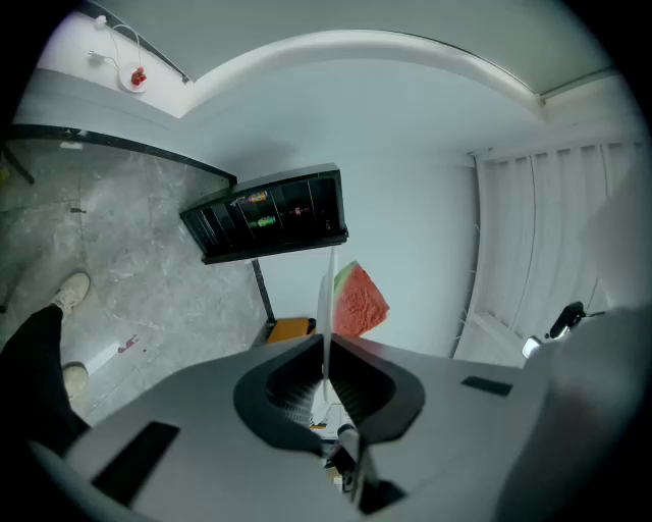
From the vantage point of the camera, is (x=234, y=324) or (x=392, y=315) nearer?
(x=234, y=324)

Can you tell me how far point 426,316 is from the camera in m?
1.58

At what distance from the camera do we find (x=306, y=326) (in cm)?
160.3

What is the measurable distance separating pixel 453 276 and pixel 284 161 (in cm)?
204.6

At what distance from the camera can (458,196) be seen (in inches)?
44.26

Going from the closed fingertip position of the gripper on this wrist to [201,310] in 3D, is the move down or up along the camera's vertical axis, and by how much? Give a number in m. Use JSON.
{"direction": "down", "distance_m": 0.288}

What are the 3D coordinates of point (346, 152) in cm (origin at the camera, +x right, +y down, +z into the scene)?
(18.3, -90.3, 111.2)

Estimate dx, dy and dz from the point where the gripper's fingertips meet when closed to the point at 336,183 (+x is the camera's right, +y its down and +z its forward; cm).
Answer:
(5.0, -43.7, 59.5)

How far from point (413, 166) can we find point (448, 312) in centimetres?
169.9

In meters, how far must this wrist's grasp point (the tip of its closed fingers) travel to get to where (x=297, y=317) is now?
1.76

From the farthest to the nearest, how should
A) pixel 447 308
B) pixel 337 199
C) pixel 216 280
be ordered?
1. pixel 447 308
2. pixel 216 280
3. pixel 337 199

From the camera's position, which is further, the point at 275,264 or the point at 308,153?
the point at 275,264

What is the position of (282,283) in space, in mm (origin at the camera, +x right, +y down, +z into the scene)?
(-450, 244, 1602)

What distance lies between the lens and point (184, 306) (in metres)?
0.74

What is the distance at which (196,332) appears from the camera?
78.4 centimetres

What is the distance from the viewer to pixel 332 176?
68.6cm

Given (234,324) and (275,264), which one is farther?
(275,264)

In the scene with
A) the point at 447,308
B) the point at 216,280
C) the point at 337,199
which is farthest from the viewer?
the point at 447,308

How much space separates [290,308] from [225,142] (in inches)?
64.29

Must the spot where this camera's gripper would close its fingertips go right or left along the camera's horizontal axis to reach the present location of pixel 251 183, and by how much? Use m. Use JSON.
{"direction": "left", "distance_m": 0.440}

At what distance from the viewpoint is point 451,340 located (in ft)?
5.49

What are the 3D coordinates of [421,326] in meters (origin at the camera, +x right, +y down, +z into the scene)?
(1.188, 0.809, 1.630)

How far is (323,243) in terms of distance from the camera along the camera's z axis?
891 mm

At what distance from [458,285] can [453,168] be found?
124.9 cm

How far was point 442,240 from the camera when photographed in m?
1.29

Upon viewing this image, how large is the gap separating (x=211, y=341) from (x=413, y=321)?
6.601 ft

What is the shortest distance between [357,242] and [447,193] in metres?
0.99
